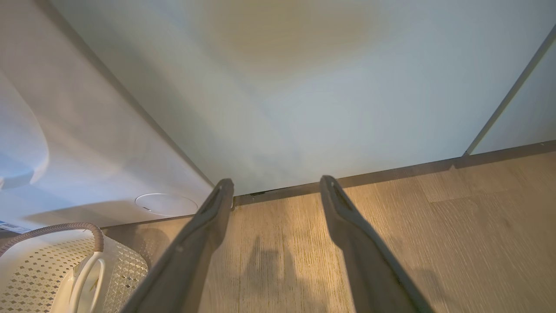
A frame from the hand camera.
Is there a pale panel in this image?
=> Yes.
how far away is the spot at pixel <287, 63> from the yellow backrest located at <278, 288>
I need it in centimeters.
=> I can't see the yellow backrest here.
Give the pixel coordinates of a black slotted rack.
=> There isn't a black slotted rack in this view.
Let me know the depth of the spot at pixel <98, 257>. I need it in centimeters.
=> 31.5 centimeters.
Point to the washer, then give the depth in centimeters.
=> <87, 143>, 25.4 centimeters
